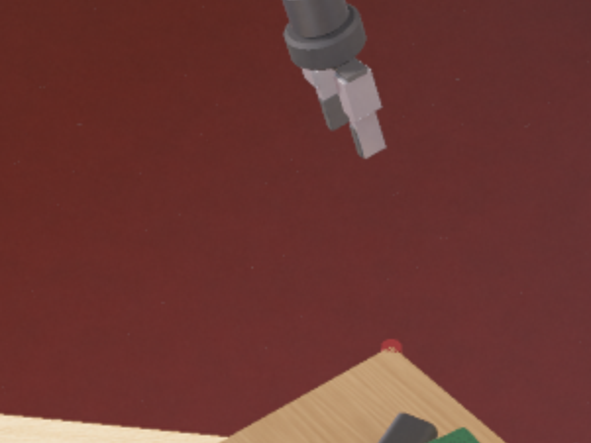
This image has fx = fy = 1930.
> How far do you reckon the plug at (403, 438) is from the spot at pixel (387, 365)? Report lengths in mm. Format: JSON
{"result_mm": 77}
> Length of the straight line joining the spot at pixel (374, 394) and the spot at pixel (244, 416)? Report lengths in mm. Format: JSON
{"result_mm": 1792}
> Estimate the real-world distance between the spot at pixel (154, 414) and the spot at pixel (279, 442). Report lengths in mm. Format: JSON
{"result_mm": 1826}
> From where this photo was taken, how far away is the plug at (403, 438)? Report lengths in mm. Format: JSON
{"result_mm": 1130}
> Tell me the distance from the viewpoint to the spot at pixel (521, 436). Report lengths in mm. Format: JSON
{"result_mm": 2938}
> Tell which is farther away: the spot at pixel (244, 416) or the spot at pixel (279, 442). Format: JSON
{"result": "spot at pixel (244, 416)"}
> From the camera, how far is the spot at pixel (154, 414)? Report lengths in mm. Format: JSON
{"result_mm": 2954}
